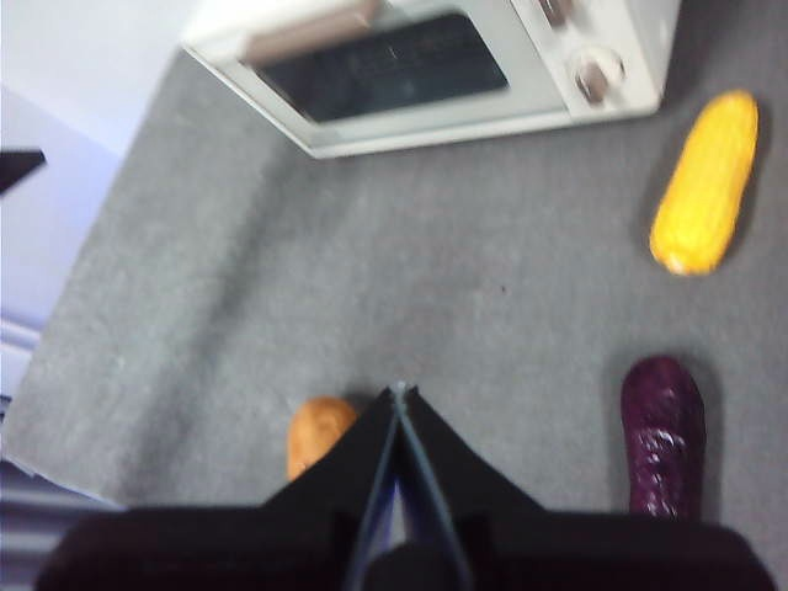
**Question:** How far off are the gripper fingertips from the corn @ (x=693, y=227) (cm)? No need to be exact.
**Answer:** roughly 28 centimetres

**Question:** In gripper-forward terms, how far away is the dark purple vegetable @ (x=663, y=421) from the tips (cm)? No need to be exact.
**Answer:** roughly 14 centimetres

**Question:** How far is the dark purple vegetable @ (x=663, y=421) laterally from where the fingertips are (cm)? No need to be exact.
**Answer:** right: 14 centimetres

